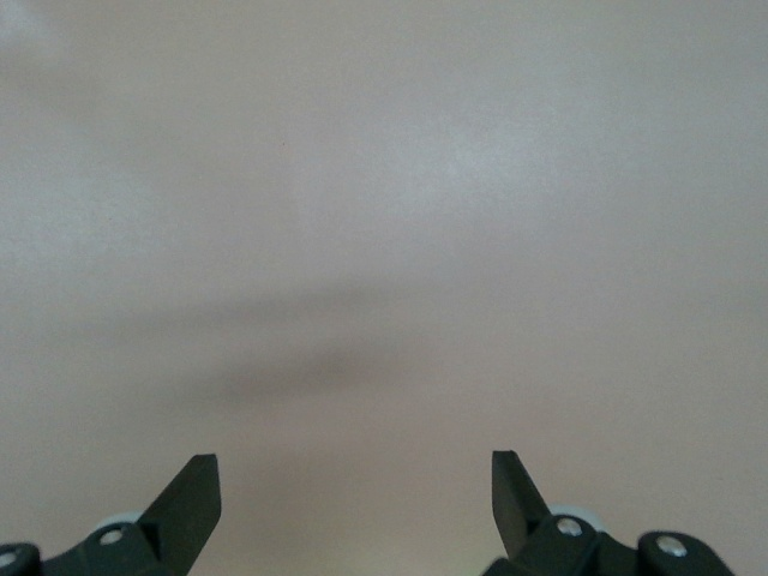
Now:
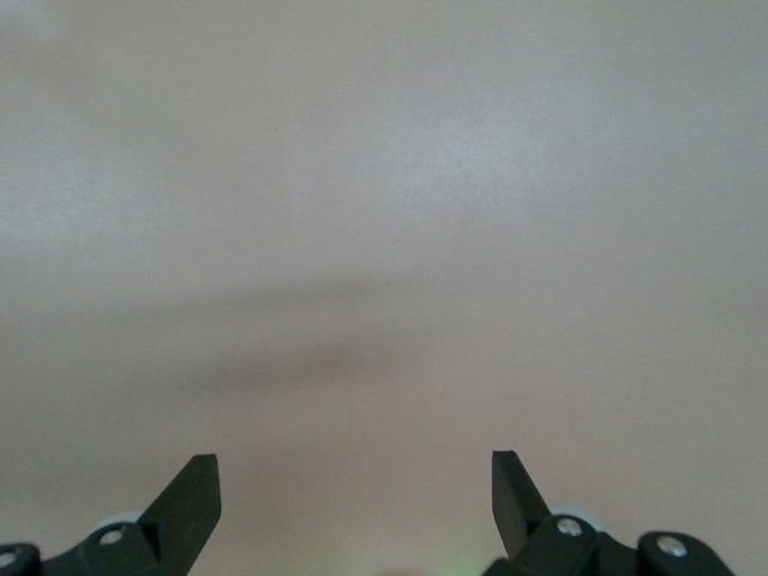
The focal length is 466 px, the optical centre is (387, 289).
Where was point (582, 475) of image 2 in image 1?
[603, 487]
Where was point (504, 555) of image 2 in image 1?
on the gripper
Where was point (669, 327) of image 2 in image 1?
[687, 333]
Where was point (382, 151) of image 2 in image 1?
[391, 163]
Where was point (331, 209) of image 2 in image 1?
[341, 222]
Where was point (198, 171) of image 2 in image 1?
[206, 187]
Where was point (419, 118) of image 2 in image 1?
[428, 128]
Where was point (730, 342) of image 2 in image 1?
[750, 347]
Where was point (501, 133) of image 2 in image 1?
[511, 142]
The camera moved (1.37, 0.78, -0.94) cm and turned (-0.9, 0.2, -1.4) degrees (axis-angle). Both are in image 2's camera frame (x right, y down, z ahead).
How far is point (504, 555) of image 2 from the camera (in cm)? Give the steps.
Match in image 1: it moves with the camera, so can't triangulate
Estimated depth ≈ 69.0 cm
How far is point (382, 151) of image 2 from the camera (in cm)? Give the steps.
Match in image 1: (391, 163)
Lens distortion: small
Without the rotation = (391, 163) rotated by (0.9, -0.2, 1.4) degrees = (393, 155)
Parallax in x = 393 - 382 = 11 px
Pixels from centre = 393 - 387 = 6 px
Depth = (focal length × move right - pixels from centre × move ahead) / parallax = (466 × 1.37 - 6 × (-0.94)) / 11 = (638.42 - (-5.64)) / 11 = 644.06 / 11 = 58.6 cm
